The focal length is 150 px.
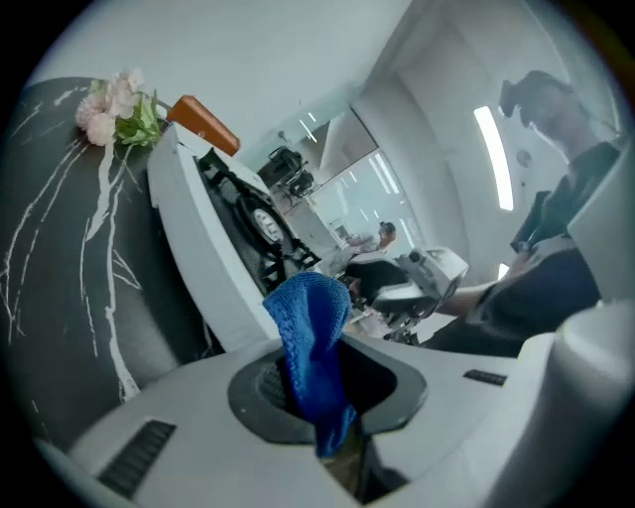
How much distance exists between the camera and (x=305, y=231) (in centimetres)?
245.6

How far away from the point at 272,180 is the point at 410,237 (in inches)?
118.69

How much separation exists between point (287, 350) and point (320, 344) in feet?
0.073

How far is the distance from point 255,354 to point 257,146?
7.065ft

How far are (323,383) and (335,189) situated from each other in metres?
2.624

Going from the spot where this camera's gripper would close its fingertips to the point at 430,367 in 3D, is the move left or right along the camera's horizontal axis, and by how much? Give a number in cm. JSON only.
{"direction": "right", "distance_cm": 4.1}

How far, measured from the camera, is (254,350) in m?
0.073

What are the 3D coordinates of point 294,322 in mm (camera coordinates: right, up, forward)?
(-14, -38, 81)

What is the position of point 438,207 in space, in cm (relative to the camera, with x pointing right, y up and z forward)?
(227.2, 92.5, 234.5)

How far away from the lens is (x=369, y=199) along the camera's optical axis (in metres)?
2.462

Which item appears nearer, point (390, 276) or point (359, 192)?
point (390, 276)

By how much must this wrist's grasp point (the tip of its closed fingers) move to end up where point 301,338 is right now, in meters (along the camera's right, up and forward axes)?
(-0.018, 0.006, -0.030)

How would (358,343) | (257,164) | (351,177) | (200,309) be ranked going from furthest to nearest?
1. (351,177)
2. (257,164)
3. (200,309)
4. (358,343)

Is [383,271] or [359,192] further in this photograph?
[359,192]

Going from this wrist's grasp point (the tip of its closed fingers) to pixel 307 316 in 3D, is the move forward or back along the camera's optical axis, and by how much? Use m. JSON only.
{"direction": "back", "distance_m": 0.022}

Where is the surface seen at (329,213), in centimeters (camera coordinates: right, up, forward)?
(18.6, 72.6, 249.9)

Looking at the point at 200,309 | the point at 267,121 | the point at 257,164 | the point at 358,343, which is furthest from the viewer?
the point at 257,164

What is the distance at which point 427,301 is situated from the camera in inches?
7.15

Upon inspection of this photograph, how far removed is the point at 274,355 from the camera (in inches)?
2.77

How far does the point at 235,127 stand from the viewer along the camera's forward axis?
3.304ft

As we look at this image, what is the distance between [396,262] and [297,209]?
2.145m

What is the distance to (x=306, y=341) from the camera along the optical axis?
0.081 meters

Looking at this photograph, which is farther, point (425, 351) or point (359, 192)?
point (359, 192)

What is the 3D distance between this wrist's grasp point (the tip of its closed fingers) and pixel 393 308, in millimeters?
107

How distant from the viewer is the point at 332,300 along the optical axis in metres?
0.095

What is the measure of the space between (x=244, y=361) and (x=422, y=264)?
0.863 ft

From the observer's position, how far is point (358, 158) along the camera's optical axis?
2329 millimetres
